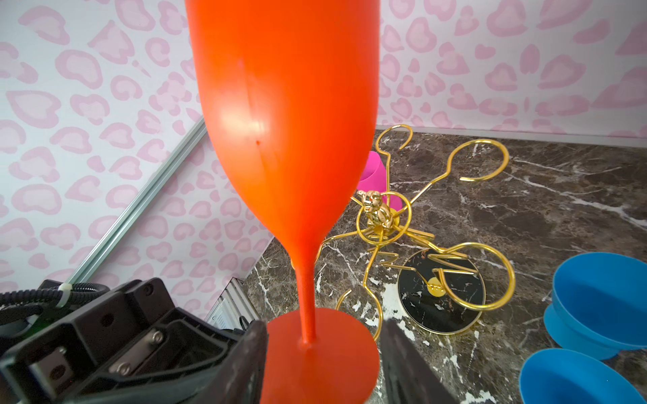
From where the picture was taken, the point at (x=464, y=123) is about sixty-one centimetres away.
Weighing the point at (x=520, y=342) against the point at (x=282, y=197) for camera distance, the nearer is the point at (x=282, y=197).
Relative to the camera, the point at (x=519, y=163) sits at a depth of forty-nine centimetres.
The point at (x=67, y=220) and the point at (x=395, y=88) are ninety-one centimetres apart.
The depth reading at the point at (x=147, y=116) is fifty-nine centimetres.
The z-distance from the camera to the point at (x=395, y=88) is sixty-six centimetres.
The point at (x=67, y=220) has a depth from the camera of fifty-five centimetres.
